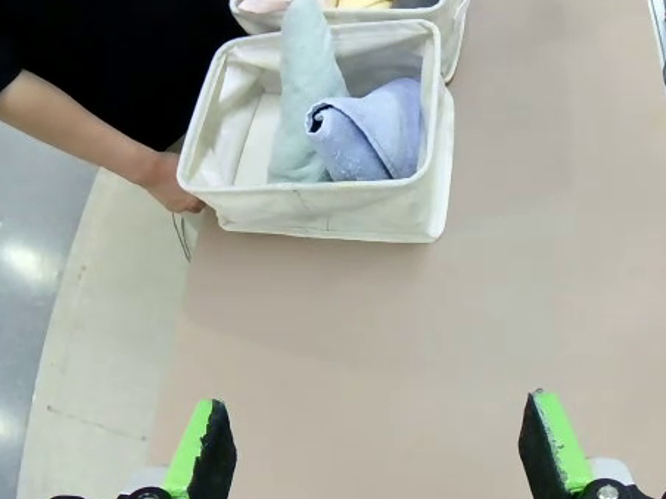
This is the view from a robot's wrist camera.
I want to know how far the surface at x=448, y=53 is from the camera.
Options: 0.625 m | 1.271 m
0.625 m
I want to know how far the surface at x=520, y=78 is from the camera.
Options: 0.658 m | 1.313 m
0.658 m
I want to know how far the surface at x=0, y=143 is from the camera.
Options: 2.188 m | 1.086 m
2.188 m
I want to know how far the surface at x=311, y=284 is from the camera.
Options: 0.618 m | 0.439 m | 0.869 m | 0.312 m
0.618 m
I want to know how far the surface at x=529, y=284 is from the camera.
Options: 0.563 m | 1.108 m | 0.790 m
0.563 m
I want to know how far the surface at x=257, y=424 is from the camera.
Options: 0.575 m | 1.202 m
0.575 m
